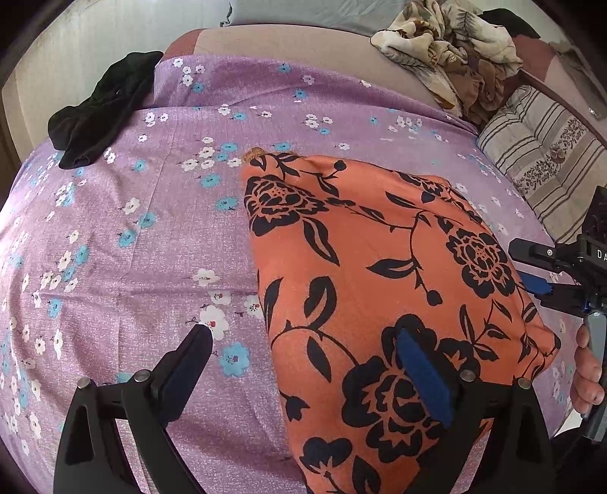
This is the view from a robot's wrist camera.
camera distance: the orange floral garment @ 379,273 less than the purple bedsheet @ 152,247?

yes

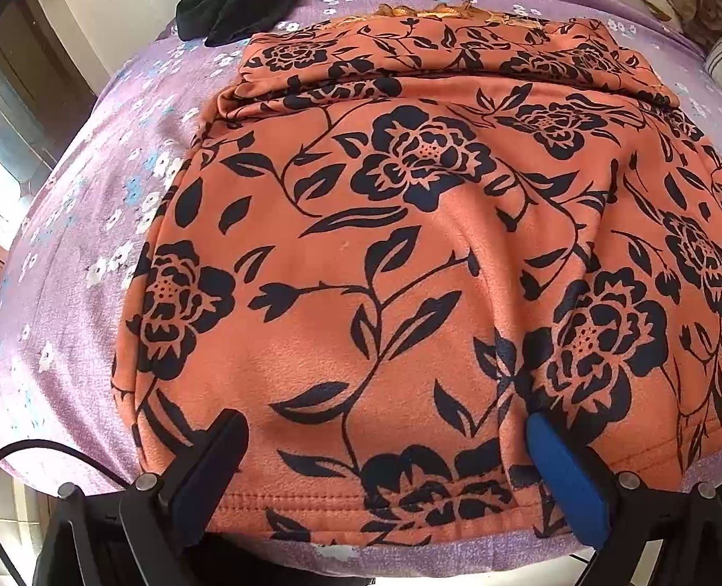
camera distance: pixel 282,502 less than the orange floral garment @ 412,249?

yes

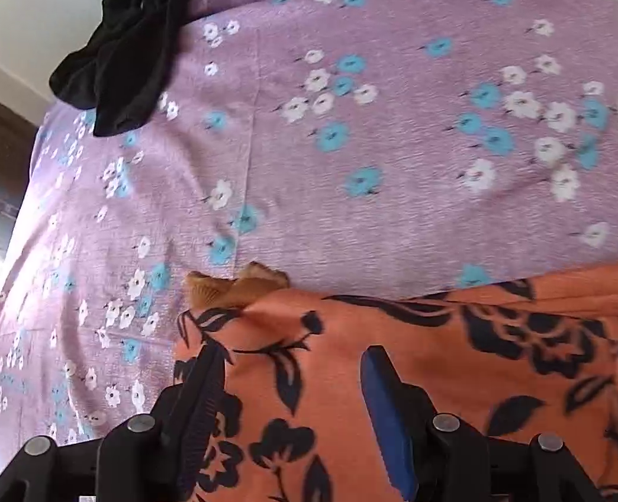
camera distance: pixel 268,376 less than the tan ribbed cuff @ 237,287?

yes

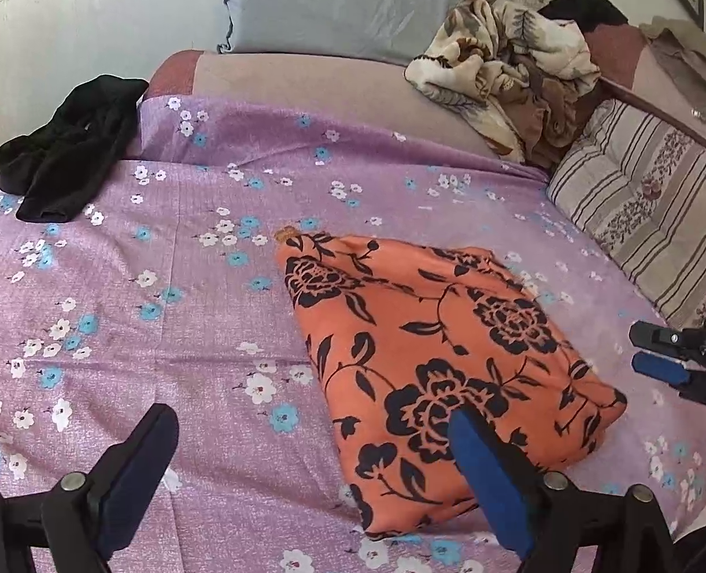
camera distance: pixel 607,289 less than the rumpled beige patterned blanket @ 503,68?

yes

